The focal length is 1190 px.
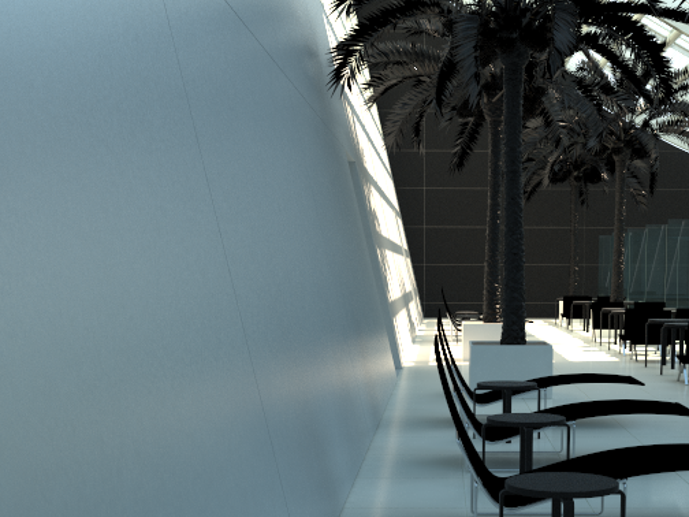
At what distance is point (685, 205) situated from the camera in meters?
38.9

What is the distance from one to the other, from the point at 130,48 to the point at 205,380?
4.20ft

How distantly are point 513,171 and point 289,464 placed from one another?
945cm

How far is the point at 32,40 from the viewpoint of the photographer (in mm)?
3498

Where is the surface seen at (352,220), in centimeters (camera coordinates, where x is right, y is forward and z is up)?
(10, 1497, 45)

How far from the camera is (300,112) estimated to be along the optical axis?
11277mm

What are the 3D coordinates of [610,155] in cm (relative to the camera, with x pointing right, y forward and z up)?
(630, 2843, 244)

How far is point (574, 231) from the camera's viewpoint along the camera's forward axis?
36.0 m

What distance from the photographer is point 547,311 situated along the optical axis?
129ft

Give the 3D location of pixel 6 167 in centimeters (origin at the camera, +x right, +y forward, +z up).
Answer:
(-81, 300, 21)

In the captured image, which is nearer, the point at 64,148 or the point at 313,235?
the point at 64,148

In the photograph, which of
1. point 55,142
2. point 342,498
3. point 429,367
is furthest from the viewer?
point 429,367

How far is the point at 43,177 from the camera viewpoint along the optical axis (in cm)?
327

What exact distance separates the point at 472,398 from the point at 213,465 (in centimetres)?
745

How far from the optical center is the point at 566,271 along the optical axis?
39.2 meters

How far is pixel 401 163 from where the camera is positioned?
3965 centimetres

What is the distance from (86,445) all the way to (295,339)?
4322mm

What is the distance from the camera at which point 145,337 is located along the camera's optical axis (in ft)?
12.7

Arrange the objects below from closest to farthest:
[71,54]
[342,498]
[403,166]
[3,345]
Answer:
1. [3,345]
2. [71,54]
3. [342,498]
4. [403,166]

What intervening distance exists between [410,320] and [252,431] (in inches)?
865

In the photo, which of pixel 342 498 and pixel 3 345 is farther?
pixel 342 498

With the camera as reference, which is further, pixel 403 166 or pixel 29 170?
pixel 403 166

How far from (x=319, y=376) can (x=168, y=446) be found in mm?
4267
